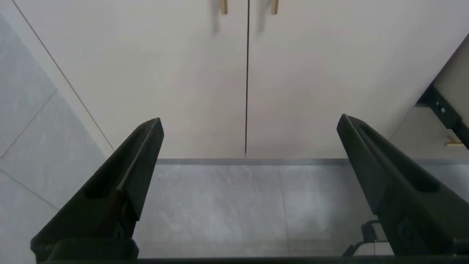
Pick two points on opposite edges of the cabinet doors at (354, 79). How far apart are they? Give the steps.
Real size ~ 39.1 cm
Edges: (248, 79), (433, 79)
Size in the image = 433 - 248 = 185 px
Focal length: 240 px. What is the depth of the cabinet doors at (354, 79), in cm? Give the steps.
Depth = focal length * real size / size in the image = 240 * 39.1 / 185 = 50.7 cm
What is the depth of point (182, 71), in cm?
47.4
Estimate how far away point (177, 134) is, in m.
0.62
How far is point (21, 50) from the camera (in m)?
0.43
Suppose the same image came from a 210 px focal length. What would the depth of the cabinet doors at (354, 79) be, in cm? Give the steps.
Depth = focal length * real size / size in the image = 210 * 39.1 / 185 = 44.4 cm
